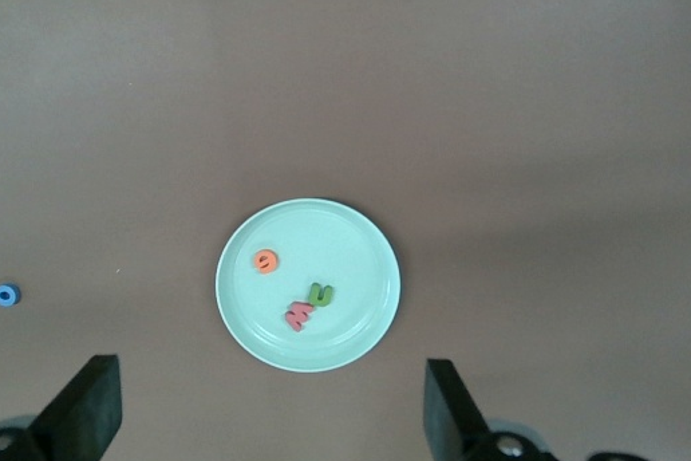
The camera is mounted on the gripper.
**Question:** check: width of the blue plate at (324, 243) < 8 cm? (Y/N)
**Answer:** N.

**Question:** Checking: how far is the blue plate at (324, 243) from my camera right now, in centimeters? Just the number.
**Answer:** 56.7

